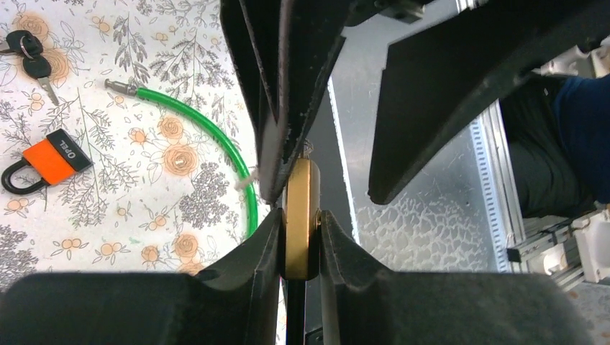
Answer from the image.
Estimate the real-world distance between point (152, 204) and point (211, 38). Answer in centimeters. 23.7 cm.
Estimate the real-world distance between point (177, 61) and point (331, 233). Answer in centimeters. 37.9 cm.
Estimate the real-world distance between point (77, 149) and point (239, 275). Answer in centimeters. 33.2 cm.
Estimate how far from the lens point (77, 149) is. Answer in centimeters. 31.6 cm.
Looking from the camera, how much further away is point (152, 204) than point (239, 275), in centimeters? 29.0 cm.
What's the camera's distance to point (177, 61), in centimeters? 39.8 cm.
